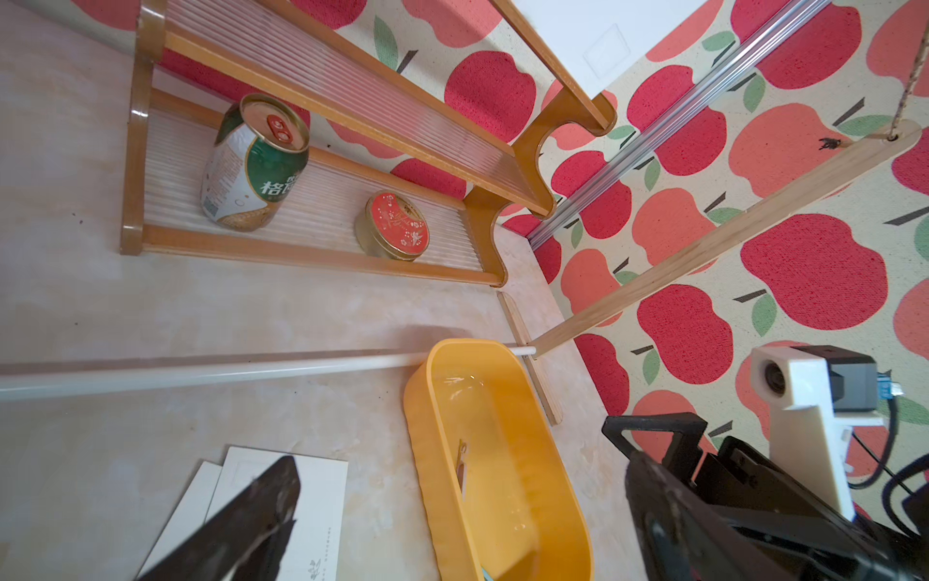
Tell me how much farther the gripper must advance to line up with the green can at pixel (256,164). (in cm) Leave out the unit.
20.9
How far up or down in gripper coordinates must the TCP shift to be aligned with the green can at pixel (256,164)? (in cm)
up: 5.2
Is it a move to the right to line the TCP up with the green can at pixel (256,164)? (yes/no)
no
